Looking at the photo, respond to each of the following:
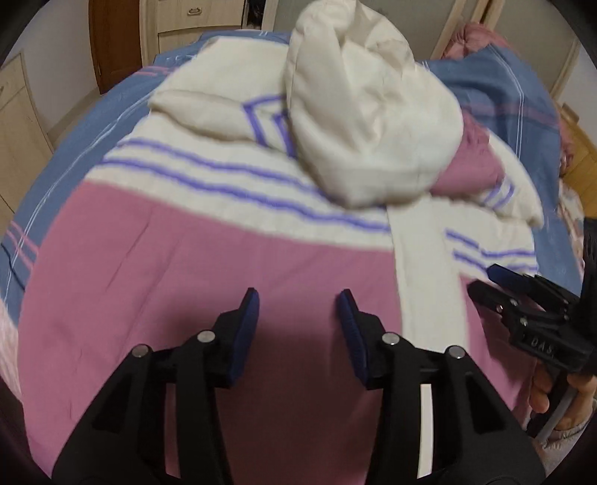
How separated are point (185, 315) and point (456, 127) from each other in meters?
0.24

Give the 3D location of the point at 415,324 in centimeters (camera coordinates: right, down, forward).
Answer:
(6.2, 4.6, 10.4)

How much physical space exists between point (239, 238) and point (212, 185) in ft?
0.13

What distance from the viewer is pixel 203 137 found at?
148 mm

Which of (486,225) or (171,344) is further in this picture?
(486,225)

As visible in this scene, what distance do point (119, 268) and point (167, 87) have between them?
0.518 ft

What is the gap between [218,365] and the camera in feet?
0.21

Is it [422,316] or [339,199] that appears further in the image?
[339,199]

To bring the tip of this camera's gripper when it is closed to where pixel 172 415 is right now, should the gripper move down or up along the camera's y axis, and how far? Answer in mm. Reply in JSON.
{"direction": "down", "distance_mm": 39}

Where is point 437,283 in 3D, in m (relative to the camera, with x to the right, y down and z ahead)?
(0.086, 0.028, 0.122)

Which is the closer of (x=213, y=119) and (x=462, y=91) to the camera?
(x=213, y=119)

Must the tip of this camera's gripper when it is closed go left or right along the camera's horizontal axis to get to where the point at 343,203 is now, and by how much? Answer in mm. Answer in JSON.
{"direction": "right", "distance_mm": 28}

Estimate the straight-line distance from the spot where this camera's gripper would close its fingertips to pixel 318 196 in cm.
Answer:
6.2

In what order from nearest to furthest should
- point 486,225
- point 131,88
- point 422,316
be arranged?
1. point 422,316
2. point 486,225
3. point 131,88

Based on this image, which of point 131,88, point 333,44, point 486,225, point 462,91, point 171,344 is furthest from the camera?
point 462,91

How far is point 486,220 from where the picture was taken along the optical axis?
0.594ft

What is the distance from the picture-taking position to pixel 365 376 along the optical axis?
0.204 ft

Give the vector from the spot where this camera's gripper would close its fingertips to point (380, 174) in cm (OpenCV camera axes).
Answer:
(5.5, -7.7, 1.3)

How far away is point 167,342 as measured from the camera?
0.08m

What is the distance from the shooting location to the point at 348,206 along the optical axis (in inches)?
5.56

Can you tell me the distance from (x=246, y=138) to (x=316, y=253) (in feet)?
0.34

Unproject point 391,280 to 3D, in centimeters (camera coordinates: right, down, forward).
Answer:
(5.0, 2.3, 11.6)

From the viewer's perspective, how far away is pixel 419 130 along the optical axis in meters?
0.14

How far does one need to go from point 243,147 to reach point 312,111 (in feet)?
0.18

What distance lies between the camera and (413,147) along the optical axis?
0.14 meters

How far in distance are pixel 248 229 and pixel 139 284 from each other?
61 millimetres

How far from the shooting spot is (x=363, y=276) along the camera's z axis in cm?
11.4
